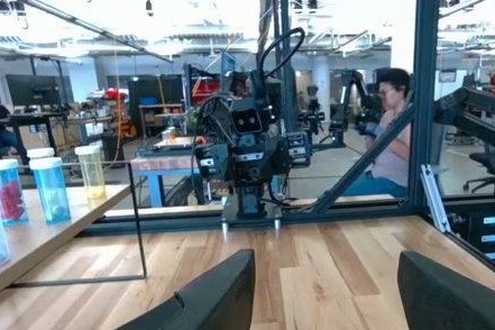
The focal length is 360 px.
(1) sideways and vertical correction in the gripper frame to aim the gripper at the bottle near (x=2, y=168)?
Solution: Left: 29.8cm; down: 3.0cm
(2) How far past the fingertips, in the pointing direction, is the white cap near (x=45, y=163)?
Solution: About 24.0cm
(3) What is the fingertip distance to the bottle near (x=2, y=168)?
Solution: About 38.4cm
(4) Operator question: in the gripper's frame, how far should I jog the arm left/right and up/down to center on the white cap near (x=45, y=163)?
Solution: Left: 25.5cm; down: 2.5cm
